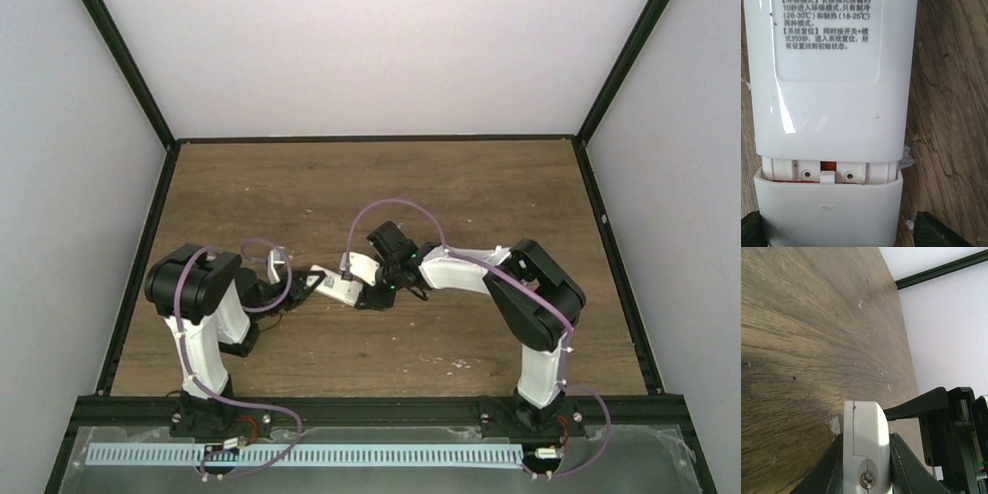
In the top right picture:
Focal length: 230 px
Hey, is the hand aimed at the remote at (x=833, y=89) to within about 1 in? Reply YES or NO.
NO
